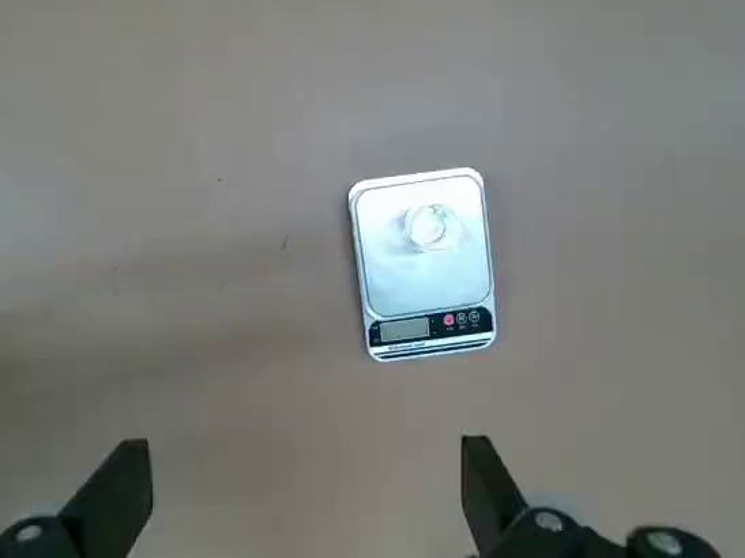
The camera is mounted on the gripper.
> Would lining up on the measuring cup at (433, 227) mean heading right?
yes
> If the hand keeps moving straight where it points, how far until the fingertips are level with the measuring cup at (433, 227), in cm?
about 41.1 cm
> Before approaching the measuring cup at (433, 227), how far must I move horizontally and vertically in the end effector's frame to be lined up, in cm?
10.7 cm to the right; 3.7 cm up
